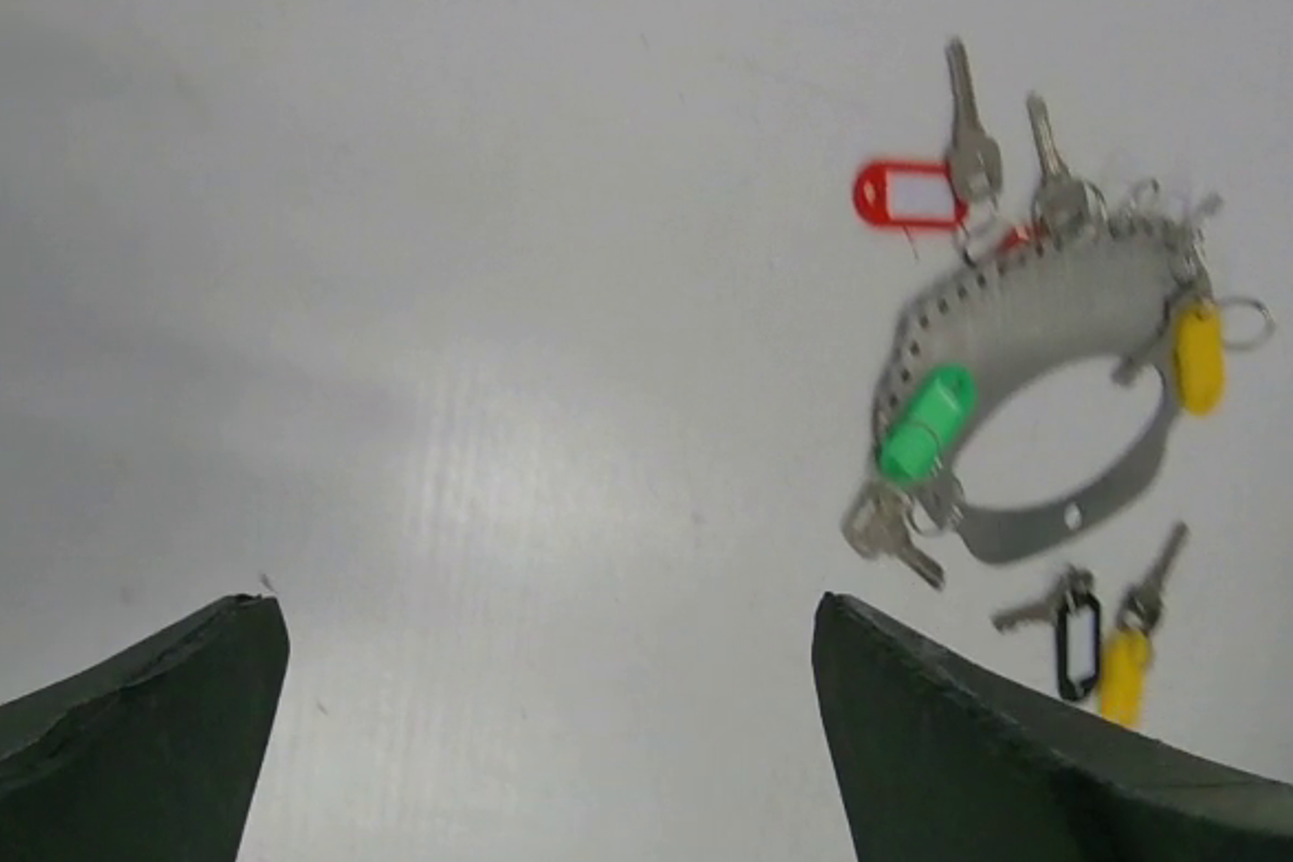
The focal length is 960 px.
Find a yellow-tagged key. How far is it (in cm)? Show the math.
Pixel: (1201, 333)
Opposite edges: (1199, 302), (1199, 414)
Span in pixels = 414 - 302 = 112 px
True span ~ 4.5 cm
Depth = focal length * true span / span in pixels = 960 * 4.5 / 112 = 38.6 cm
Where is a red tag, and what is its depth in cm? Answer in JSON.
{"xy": [904, 199], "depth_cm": 32.3}
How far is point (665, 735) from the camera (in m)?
0.317
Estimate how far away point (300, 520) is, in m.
0.264
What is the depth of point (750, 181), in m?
0.301
